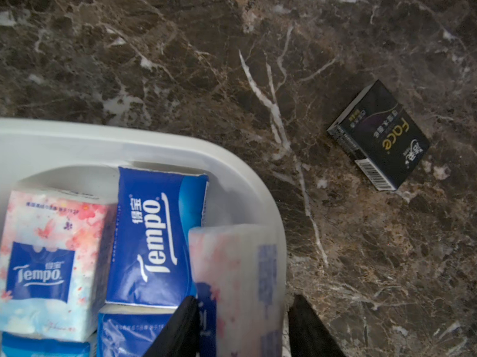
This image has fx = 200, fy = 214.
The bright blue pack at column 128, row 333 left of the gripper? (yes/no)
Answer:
Yes
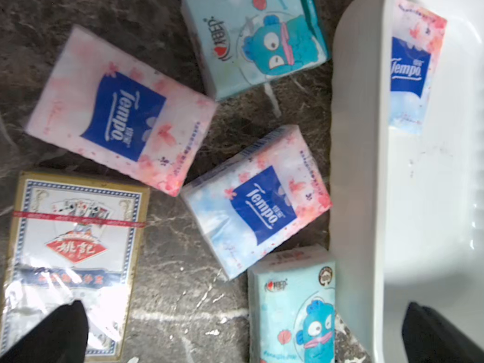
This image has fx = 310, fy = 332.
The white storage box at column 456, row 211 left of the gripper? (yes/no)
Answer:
No
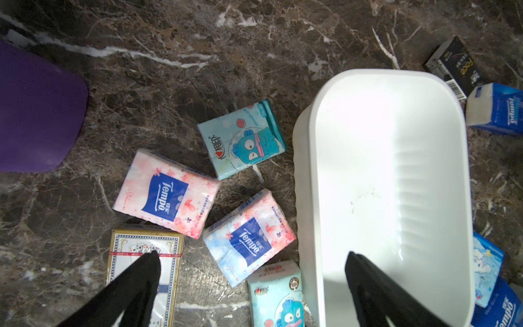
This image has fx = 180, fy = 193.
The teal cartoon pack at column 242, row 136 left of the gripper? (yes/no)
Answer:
Yes
